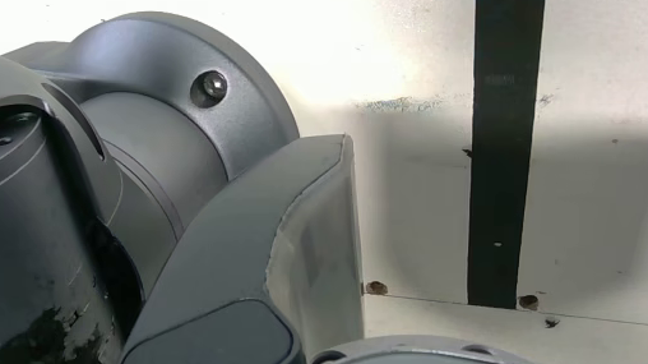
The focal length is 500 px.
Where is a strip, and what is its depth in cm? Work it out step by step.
Location: (505, 107)
Edge pixels: (473, 104), (533, 109)
Size in the image = √((533 - 473)² + (109 - 104)²) = 60 px
Physical size ≈ 1.9 cm
Distance = focal length × physical size / size in the image = 500 × 1.9 / 60 = 15.8 cm
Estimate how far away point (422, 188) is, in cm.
19.0
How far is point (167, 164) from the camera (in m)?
0.15
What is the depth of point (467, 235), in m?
0.20
